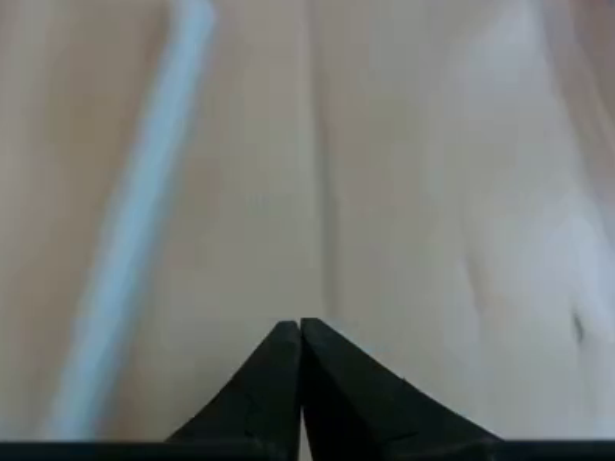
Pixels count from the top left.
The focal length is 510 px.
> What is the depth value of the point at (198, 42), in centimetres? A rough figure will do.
It's 15 cm away.
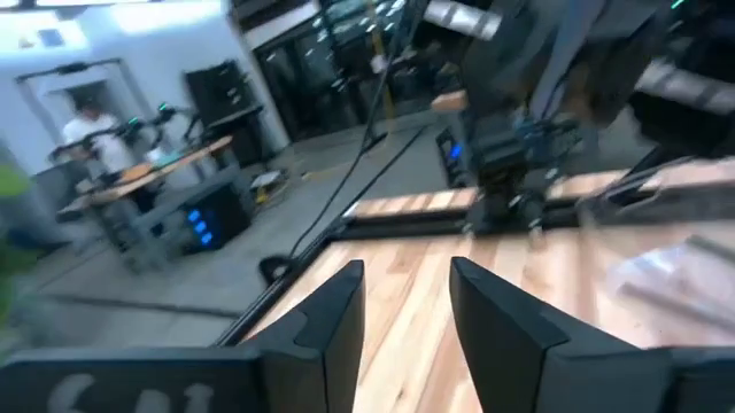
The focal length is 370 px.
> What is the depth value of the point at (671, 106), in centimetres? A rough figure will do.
It's 20 cm away.
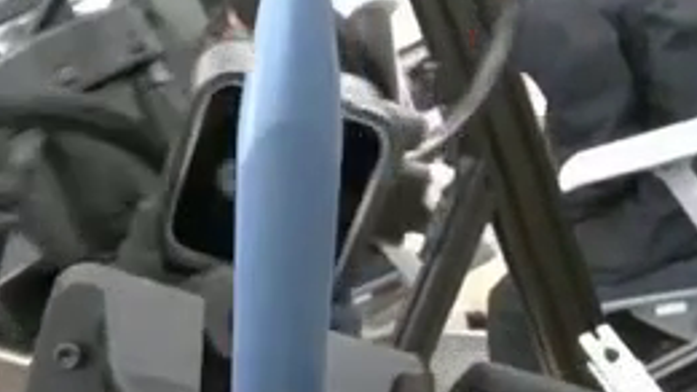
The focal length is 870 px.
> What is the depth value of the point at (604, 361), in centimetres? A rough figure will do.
It's 56 cm away.
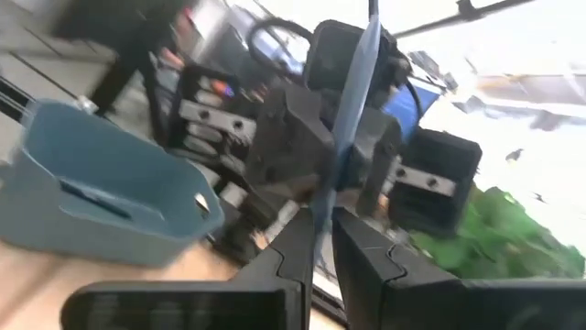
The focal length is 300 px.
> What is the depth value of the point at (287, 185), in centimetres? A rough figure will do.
It's 13 cm away.
